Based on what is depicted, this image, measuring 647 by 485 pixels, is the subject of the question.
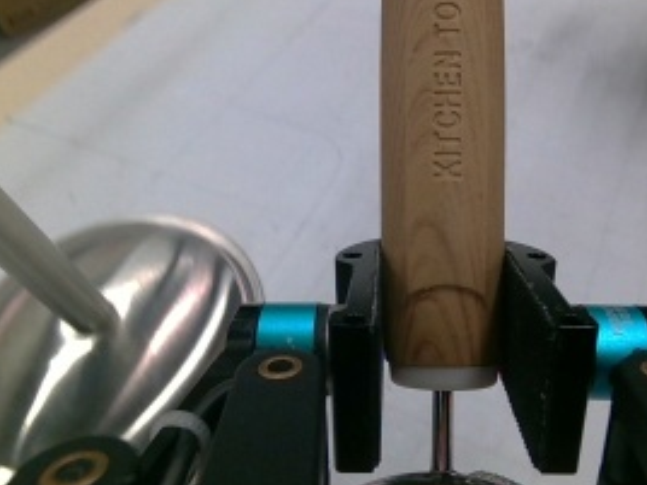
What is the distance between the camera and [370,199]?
30.0 cm

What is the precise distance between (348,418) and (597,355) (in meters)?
0.037

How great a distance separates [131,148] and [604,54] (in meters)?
0.330

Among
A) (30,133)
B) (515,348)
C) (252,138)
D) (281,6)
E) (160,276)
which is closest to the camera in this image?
(515,348)

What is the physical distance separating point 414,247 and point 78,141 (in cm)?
32.5

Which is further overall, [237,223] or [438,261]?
[237,223]

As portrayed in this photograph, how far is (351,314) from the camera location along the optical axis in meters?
0.076

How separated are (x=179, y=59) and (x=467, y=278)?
0.370 m

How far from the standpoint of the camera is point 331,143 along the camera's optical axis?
0.331 metres

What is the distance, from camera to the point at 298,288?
269mm

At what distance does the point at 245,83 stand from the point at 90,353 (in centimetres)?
21.5

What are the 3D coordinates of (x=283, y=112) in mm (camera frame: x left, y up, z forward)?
(25, 86, 356)

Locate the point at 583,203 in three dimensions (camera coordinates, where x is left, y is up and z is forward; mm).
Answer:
(-146, 22, 279)

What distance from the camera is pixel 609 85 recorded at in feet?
1.103

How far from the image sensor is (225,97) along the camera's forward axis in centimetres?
37.2

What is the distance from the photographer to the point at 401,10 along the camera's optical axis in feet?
0.296

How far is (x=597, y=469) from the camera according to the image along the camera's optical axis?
19.5cm

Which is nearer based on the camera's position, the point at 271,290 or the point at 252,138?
the point at 271,290

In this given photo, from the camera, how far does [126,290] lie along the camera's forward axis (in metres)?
0.265

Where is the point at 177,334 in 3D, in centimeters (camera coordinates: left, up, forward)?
(6.7, -4.3, 25.2)

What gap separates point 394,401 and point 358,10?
322mm

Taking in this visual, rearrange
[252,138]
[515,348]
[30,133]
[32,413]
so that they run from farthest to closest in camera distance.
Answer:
[30,133] > [252,138] > [32,413] > [515,348]

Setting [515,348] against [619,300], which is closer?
[515,348]
